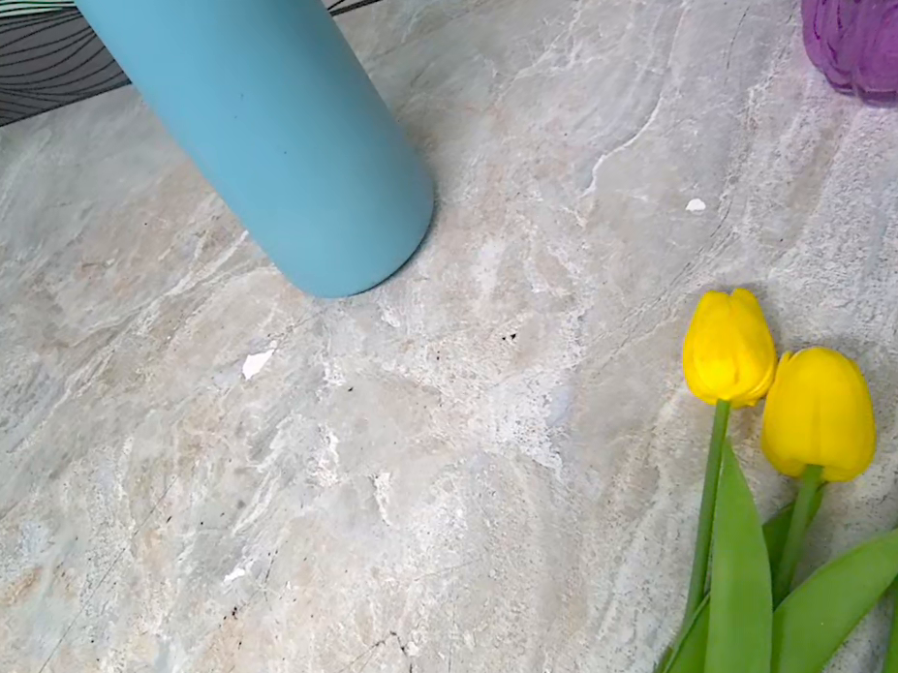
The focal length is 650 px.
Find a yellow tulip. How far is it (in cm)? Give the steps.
Location: (727, 338)
Edges: (729, 293), (729, 403)
Size in the image = 403 - 293 = 110 px
Real size ≈ 4.1 cm
Depth = focal length × real size / size in the image = 650 × 4.1 / 110 = 24.2 cm
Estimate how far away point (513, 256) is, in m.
0.350
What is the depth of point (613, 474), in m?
0.272
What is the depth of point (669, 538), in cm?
25.2
